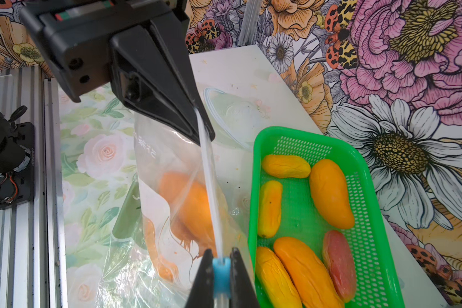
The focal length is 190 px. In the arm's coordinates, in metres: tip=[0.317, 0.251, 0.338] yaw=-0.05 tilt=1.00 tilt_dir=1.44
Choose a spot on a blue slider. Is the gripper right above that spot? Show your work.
Blue slider: pixel (221, 272)
Spot straight below the gripper: (200, 265)
Error right in the image ~ -0.002 m
Error up in the image ~ -0.006 m
Image right, in the arm's axes = (cos(yaw), sin(yaw)) = (cos(-0.05), sin(-0.05)) = (0.999, -0.050)
Image up, in the arm's axes = (-sin(yaw), cos(yaw)) = (0.050, 0.999)
Move = error right * image right + error up * image up = -0.002 * (0.999, -0.050) + (-0.006) * (0.050, 0.999) = (-0.002, -0.006) m
Target = tip + move = (0.317, 0.251) + (-0.002, -0.006) = (0.315, 0.245) m
Distance to move = sqrt((-0.002)**2 + (-0.006)**2) = 0.006 m
Lined up (within 0.02 m)? 0.006 < 0.02, so yes
